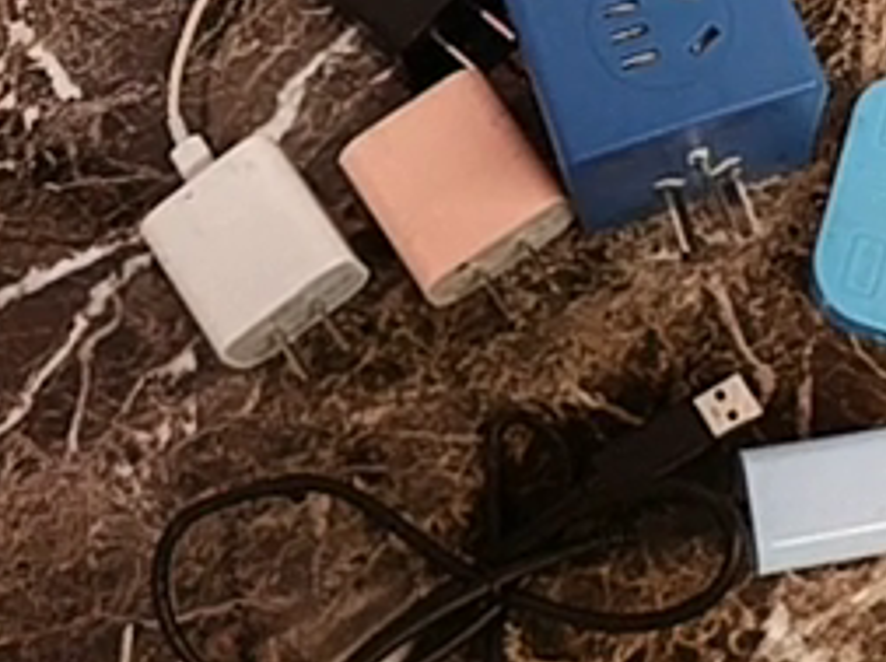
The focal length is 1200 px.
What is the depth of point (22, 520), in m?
0.322
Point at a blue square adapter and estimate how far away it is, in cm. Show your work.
Position in the image: (663, 40)
Edge pixels: (537, 86), (790, 4)
Apparent size = √((790 - 537)² + (86 - 4)²) = 266 px
Real size ≈ 5.7 cm
Depth = focal length × real size / apparent size = 1200 × 5.7 / 266 = 25.7 cm
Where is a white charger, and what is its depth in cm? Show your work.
Position in the image: (243, 236)
Edge pixels: (175, 289), (310, 194)
Apparent size = √((310 - 175)² + (289 - 194)²) = 165 px
Real size ≈ 4.1 cm
Depth = focal length × real size / apparent size = 1200 × 4.1 / 165 = 29.8 cm
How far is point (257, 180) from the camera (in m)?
0.293
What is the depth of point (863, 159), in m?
0.274
